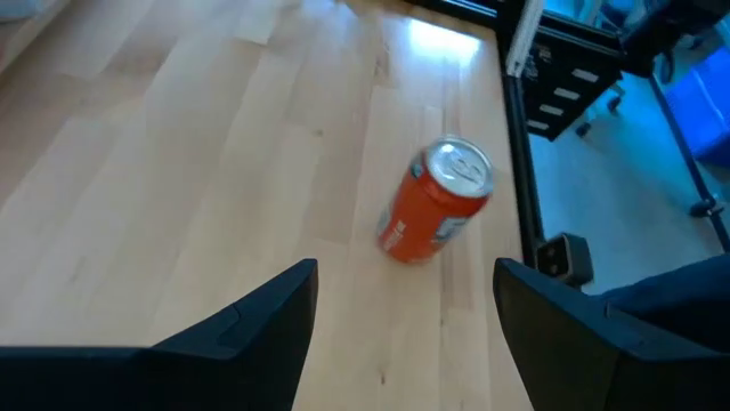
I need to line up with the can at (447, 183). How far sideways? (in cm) right: 4.5
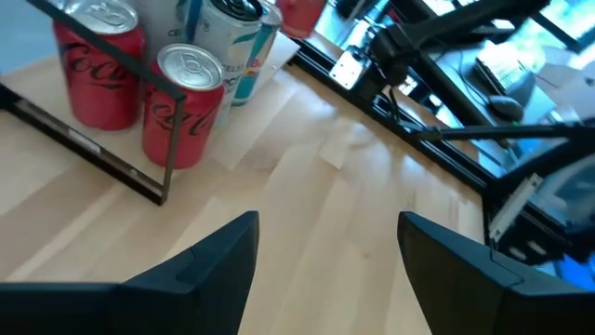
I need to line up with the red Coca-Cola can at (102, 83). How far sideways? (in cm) left: 18.4
